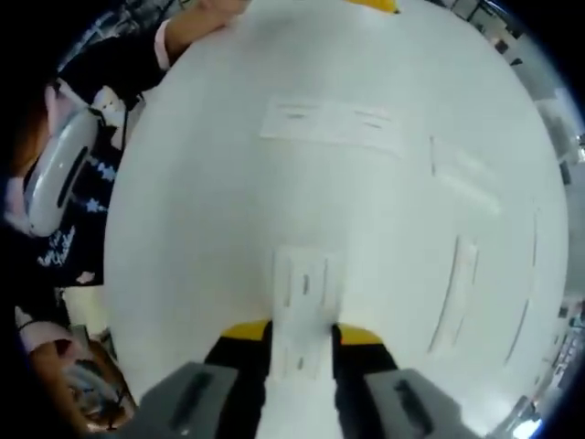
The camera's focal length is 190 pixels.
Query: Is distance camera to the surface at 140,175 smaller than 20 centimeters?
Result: Yes.
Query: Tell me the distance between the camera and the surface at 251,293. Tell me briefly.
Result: Roughly 11.1 centimeters from the viewpoint.
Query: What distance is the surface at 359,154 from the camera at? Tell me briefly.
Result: It's about 11.5 centimeters away.
